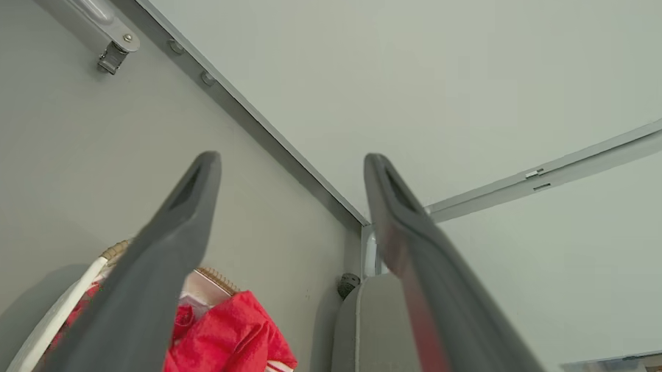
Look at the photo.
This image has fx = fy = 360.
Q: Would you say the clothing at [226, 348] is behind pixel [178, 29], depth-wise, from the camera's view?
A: Nope.
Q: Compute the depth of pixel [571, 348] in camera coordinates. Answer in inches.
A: 54.2 inches.
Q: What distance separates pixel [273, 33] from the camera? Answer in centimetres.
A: 62.4 centimetres.
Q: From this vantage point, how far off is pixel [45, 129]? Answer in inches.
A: 17.8 inches.
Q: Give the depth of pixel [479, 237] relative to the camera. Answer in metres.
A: 0.998 metres.
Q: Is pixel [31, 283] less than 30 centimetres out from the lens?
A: Nope.
